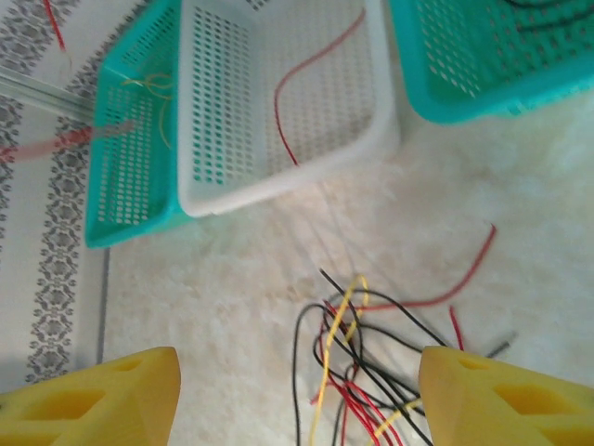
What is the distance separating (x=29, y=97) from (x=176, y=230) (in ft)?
1.555

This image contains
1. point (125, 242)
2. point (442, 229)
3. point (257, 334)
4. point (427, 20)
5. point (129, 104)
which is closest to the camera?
point (427, 20)

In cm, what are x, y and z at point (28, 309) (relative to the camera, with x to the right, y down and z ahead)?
(-52.0, 16.0, 69.8)

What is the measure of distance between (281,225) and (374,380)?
0.205 m

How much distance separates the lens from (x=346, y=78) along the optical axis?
40.6 cm

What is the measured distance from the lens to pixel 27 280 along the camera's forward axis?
705 millimetres

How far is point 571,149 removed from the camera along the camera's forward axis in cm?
26.9

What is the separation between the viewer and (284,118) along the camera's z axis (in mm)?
462

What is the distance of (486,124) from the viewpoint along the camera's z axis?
1.018ft

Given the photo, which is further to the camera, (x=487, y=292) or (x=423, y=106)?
(x=487, y=292)

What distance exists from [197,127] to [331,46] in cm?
18.6

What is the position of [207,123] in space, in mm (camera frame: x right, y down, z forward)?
(-111, -128, 451)

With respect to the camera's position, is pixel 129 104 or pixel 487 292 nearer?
pixel 487 292

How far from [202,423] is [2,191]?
1.943 feet

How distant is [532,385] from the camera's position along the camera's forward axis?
7.0 cm

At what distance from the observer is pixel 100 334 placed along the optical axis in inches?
30.88

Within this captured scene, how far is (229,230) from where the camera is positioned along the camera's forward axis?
20.20 inches

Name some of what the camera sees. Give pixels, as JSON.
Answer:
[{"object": "thin yellow wire", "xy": [146, 83]}]
